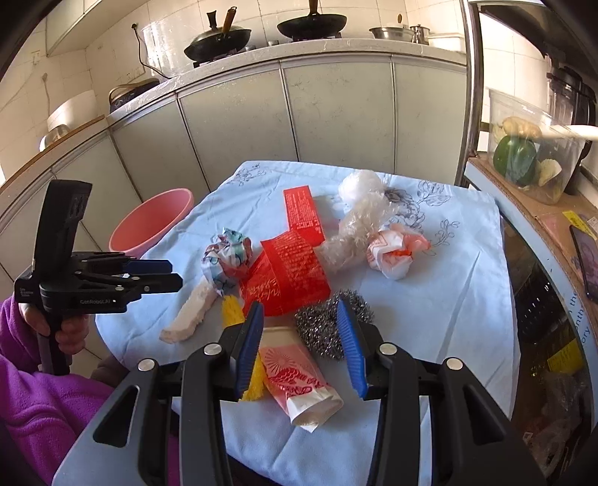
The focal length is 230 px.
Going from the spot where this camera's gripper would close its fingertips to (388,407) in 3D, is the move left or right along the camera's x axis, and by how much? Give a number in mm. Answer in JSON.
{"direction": "right", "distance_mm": 24}

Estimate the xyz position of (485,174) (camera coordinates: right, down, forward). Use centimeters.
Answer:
(34.8, -13.6, 31.2)

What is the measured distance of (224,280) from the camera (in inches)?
9.52

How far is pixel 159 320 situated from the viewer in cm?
23.6

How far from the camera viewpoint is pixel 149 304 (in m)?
0.258

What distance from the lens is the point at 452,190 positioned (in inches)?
12.29

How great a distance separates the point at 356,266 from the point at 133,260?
0.840ft

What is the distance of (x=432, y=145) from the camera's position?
79.6 centimetres

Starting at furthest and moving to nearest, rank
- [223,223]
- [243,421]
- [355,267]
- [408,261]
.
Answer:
[223,223] → [355,267] → [408,261] → [243,421]

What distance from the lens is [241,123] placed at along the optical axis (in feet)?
2.421

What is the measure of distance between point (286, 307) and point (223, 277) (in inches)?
3.24

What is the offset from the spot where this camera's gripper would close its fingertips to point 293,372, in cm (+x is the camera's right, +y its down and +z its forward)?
(-0.6, 5.9, 2.9)

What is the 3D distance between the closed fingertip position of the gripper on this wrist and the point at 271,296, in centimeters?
7.5

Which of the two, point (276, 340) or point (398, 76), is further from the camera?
point (398, 76)

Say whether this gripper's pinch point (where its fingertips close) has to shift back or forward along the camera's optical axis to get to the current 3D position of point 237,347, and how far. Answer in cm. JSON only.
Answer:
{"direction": "back", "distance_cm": 4.9}

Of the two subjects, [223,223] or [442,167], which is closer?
[223,223]

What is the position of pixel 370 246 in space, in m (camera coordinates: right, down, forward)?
(0.074, -0.001, 0.232)

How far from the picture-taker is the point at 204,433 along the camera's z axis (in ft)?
0.130

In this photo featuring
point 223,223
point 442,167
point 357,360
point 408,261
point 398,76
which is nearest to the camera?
point 357,360

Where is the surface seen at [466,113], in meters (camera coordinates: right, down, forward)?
(0.337, -0.271, 0.316)

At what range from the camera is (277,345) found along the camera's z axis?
0.568 feet

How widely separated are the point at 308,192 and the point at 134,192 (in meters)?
0.964

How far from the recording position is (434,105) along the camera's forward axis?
0.673m

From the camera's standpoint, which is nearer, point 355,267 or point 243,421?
point 243,421

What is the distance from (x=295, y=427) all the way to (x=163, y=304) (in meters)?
0.219

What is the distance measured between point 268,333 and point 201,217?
28.3 centimetres

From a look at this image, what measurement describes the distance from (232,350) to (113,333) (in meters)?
0.282
